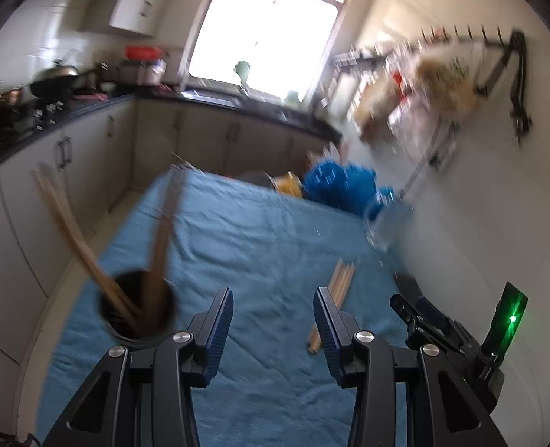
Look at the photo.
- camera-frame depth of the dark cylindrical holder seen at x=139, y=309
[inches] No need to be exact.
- About 8 in.
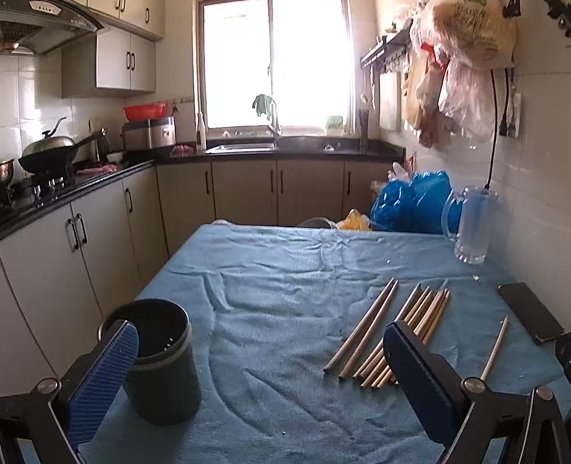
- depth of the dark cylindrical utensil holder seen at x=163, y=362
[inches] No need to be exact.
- About 7 in.
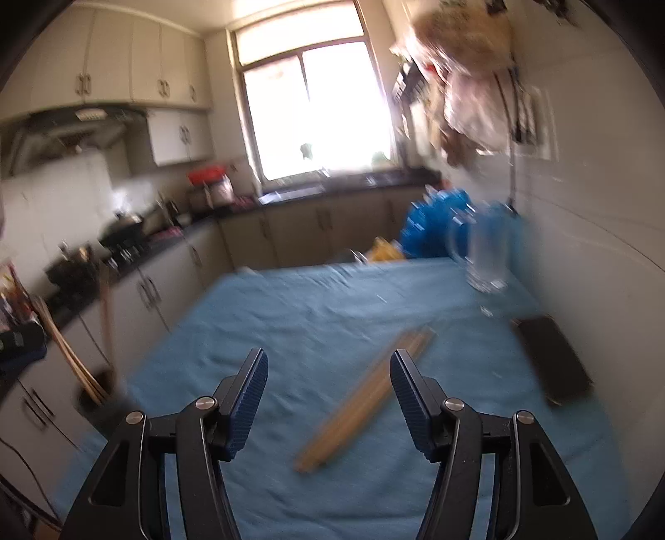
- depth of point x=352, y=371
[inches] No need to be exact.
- About 12 in.
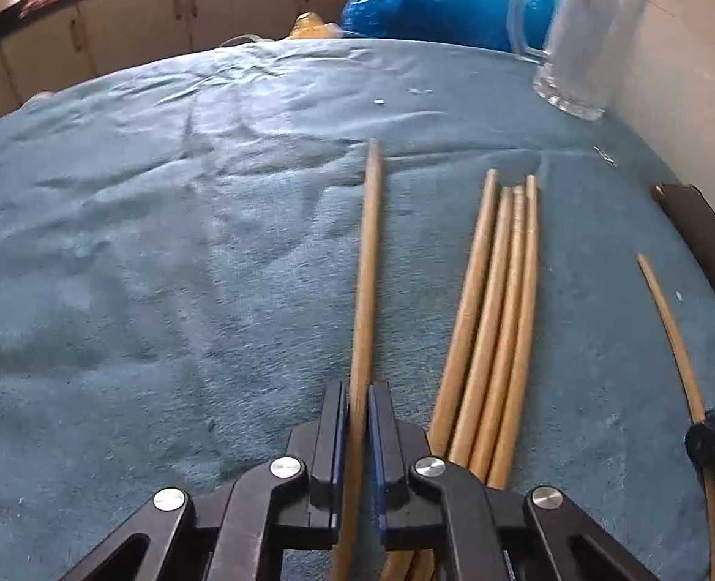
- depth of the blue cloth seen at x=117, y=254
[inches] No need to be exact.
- About 6 in.
